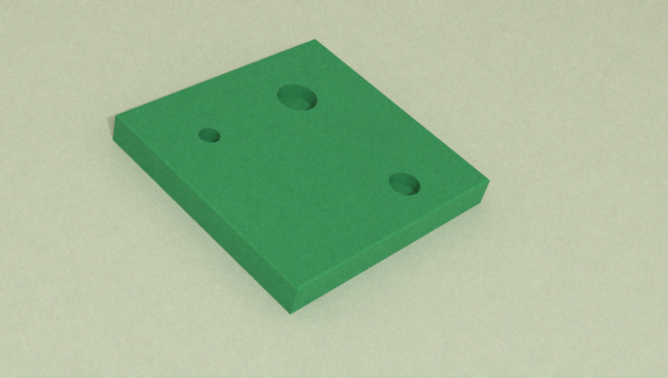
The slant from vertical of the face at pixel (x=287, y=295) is 0°.
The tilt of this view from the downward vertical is 48°.
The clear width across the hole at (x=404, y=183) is 0.8 cm.
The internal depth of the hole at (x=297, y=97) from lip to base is 0.4 cm.
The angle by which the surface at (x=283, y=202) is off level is 0°.
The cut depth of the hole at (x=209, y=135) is 0.4 cm.
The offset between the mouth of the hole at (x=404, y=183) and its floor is 0.3 cm.
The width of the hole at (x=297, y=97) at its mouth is 1.0 cm.
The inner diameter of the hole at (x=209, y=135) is 0.5 cm.
